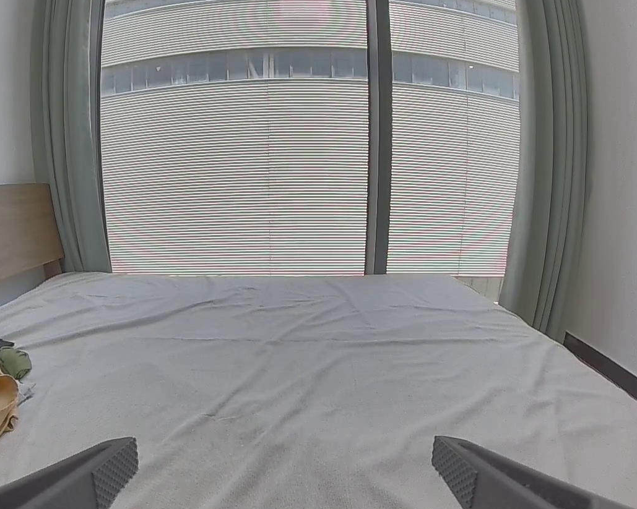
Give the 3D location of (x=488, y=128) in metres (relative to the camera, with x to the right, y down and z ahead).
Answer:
(0.847, -0.626, 1.460)

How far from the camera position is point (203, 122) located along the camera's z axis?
1444mm

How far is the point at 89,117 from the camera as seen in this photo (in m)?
1.254

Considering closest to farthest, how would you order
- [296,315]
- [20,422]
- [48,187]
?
[20,422], [296,315], [48,187]

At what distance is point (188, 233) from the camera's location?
1517 mm

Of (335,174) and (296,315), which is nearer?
(296,315)

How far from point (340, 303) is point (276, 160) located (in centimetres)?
80.4

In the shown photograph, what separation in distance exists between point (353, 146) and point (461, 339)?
3.509 ft

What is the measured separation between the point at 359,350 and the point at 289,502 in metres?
0.452

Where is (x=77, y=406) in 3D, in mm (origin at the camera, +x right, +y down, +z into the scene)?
(-462, 290, 473)

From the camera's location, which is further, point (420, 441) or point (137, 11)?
point (137, 11)

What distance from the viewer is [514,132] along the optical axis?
57.63 inches

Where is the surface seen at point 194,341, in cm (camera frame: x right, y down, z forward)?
(-32.3, 22.6, 77.6)

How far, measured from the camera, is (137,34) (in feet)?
4.377

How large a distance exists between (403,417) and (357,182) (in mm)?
1245

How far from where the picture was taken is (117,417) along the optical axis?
0.467m

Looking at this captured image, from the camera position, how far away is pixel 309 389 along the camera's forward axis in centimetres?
59.7

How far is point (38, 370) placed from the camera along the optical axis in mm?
557

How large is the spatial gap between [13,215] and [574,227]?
8.611 feet

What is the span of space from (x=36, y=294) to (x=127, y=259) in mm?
518

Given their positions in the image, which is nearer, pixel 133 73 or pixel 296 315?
pixel 296 315

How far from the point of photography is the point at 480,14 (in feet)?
4.488

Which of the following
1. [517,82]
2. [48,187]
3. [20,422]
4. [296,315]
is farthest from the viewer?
[517,82]
